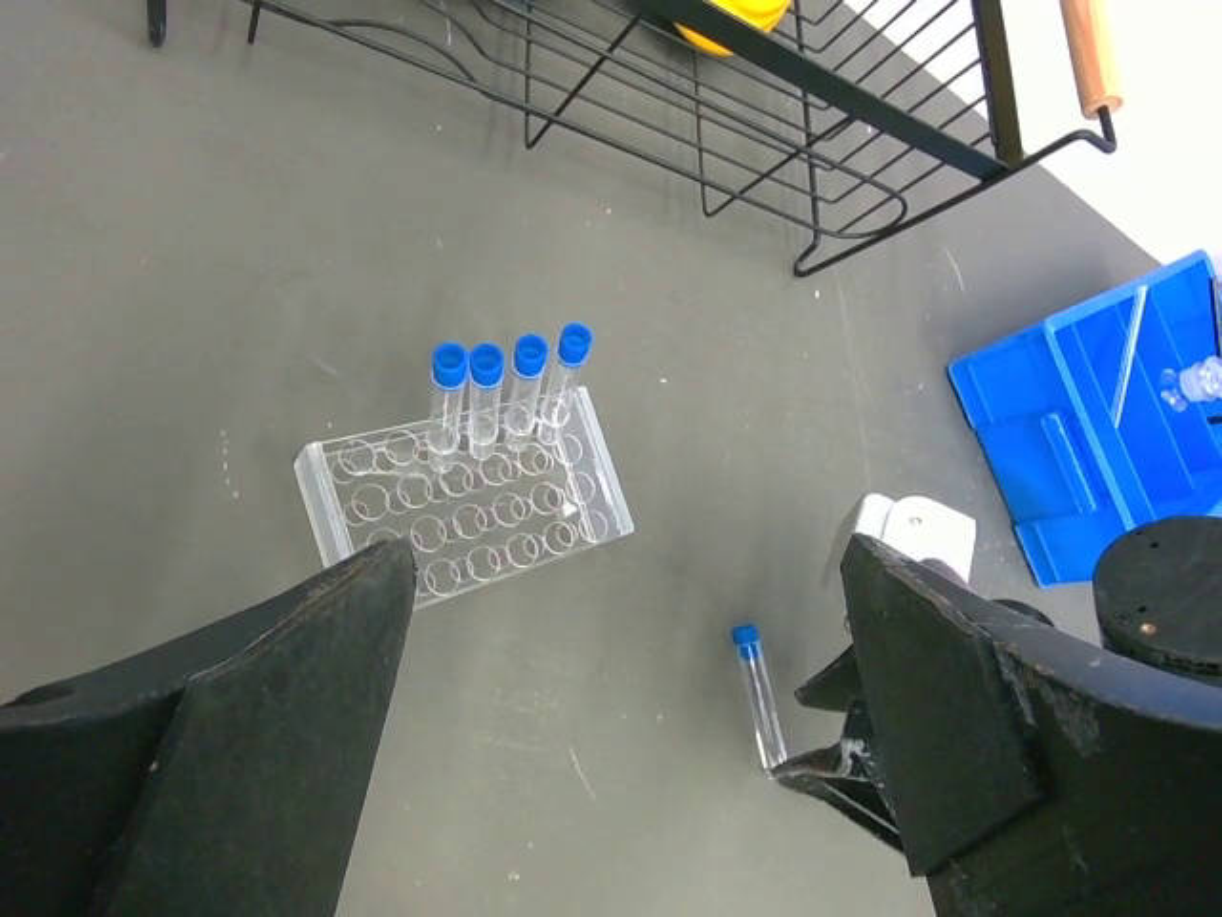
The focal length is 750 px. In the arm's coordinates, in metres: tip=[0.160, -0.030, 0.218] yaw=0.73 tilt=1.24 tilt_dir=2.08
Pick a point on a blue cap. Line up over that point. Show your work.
Blue cap: pixel (451, 354)
Going straight down, the gripper lands at: (376, 631)
Offset right in the image ≈ -0.002 m
Offset up in the image ≈ 0.093 m
Image right, in the arm's axes = (cos(yaw), sin(yaw)) = (cos(0.73), sin(0.73)) = (0.745, 0.667)
Image up, in the arm's axes = (-sin(yaw), cos(yaw)) = (-0.667, 0.745)
Move = offset right · image right + offset up · image up = -0.002 · (0.745, 0.667) + 0.093 · (-0.667, 0.745) = (-0.064, 0.068) m
Target = tip + move = (0.160, -0.030) + (-0.064, 0.068) = (0.096, 0.038) m
Length of the move = √((-0.064)² + 0.068²) = 0.093 m
Lined up before moving (within 0.02 m)? 0.093 ≥ 0.02, so no
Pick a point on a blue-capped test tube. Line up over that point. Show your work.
Blue-capped test tube: pixel (531, 348)
Going straight down, the gripper lands at: (376, 631)
Offset right in the image ≈ 0.030 m
Offset up in the image ≈ 0.104 m
Image right, in the arm's axes = (cos(yaw), sin(yaw)) = (cos(0.73), sin(0.73)) = (0.745, 0.667)
Image up, in the arm's axes = (-sin(yaw), cos(yaw)) = (-0.667, 0.745)
Move = offset right · image right + offset up · image up = 0.030 · (0.745, 0.667) + 0.104 · (-0.667, 0.745) = (-0.047, 0.097) m
Target = tip + move = (0.160, -0.030) + (-0.047, 0.097) = (0.113, 0.067) m
Length of the move = √((-0.047)² + 0.097²) = 0.108 m
Lined up before moving (within 0.02 m)? 0.108 ≥ 0.02, so no
